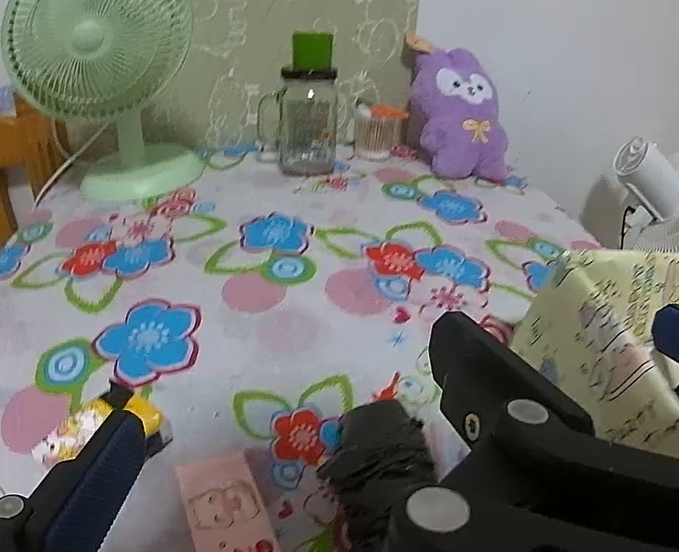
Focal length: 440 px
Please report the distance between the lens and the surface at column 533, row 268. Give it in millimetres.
roughly 421 mm
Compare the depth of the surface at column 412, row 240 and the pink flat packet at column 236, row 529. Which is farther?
the surface at column 412, row 240
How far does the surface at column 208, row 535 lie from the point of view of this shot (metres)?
roughly 0.182 m
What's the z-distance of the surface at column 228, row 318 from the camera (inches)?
roughly 13.1 in
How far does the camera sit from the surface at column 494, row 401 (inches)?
roughly 3.2 in
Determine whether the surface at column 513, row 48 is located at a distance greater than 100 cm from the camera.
no
